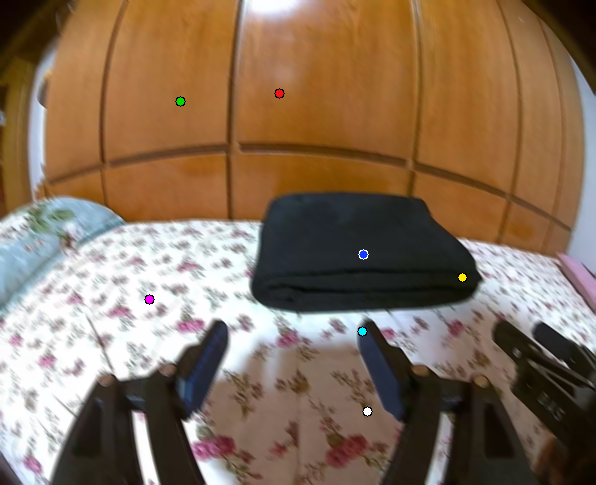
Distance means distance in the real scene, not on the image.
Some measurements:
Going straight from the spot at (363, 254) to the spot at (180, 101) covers 0.479 m.
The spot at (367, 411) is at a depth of 0.136 m.
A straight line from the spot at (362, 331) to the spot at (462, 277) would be 0.206 m long.
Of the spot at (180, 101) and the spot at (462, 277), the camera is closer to the spot at (462, 277).
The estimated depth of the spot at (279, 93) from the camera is 0.368 m.
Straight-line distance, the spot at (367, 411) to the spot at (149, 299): 0.250 m.
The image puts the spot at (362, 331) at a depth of 0.110 m.
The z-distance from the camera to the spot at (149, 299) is 0.228 m.
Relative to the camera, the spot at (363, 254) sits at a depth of 0.229 m.
